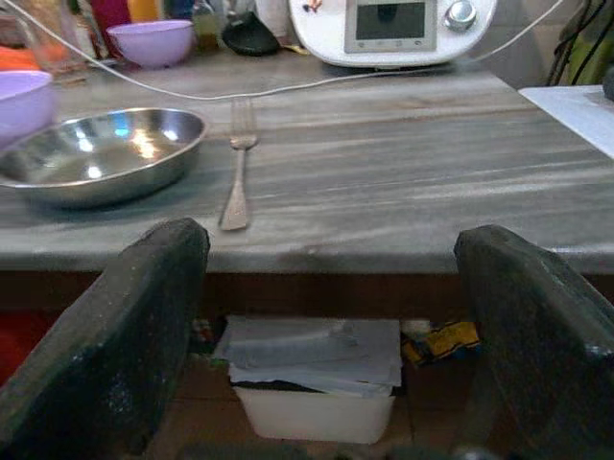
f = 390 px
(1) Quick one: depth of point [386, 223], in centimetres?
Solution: 23.8 centimetres.
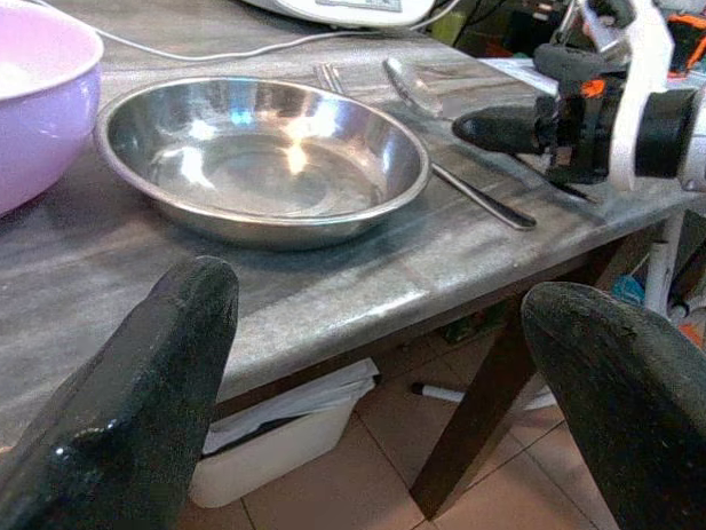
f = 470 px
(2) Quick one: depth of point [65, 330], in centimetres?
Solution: 16.0 centimetres.
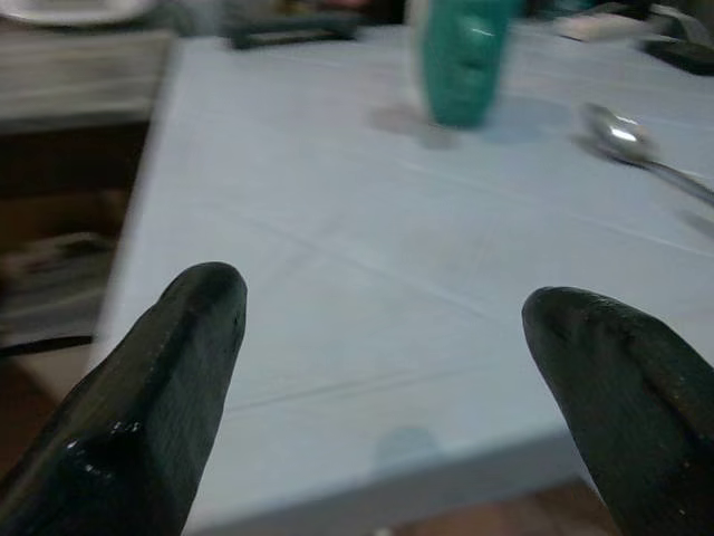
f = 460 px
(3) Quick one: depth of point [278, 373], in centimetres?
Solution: 17.4 centimetres.
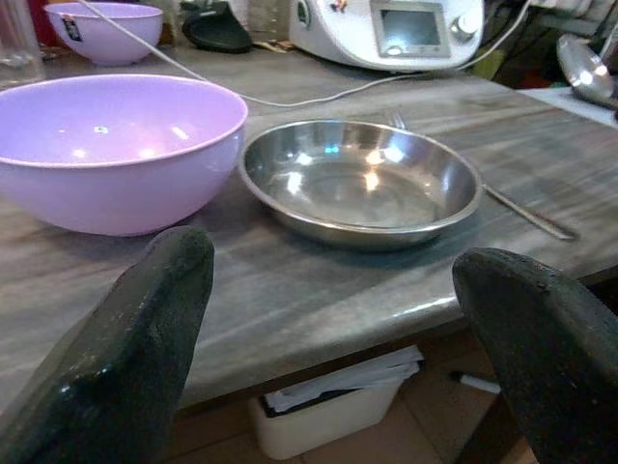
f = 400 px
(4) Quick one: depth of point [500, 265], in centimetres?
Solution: 8.7 centimetres.
